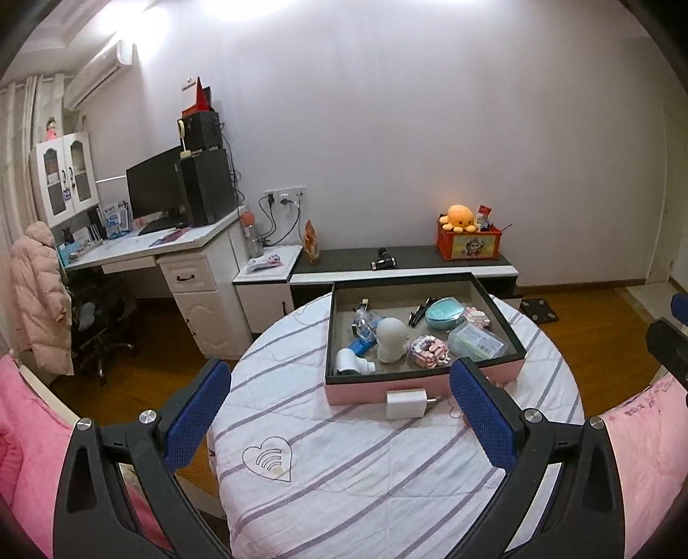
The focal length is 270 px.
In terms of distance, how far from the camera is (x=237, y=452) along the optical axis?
0.269m

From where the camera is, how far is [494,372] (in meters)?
0.299

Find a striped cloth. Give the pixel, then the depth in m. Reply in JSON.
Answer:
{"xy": [344, 481], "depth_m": 0.234}

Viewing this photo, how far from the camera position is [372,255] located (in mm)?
1430

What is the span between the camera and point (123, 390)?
114.4 cm

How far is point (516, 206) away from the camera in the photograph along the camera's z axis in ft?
4.283

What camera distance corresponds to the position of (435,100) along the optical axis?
107.5cm

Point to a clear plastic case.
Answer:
[475,342]

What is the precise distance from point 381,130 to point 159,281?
6.546 ft

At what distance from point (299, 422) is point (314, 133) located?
4.384 ft

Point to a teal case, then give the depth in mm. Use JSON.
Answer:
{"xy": [443, 314], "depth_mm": 417}

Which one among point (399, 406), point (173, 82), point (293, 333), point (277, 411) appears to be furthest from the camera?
point (173, 82)

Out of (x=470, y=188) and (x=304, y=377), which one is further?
(x=470, y=188)

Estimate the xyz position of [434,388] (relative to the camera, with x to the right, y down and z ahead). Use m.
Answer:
(0.129, 0.139, 0.312)

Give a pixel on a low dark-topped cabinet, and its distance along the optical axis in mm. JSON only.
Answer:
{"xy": [408, 259], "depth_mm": 1353}

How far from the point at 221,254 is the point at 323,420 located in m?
1.071

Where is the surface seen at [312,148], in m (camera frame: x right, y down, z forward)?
(-0.131, -0.710, 1.277)

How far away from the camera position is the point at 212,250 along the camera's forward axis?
1.113 metres

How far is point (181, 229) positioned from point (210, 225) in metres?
0.213

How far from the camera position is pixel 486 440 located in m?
0.067

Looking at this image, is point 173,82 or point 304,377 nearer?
point 304,377

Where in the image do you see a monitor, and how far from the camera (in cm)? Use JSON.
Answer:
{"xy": [155, 188], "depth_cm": 125.7}

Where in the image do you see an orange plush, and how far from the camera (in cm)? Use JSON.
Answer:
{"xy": [460, 217], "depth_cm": 120.1}
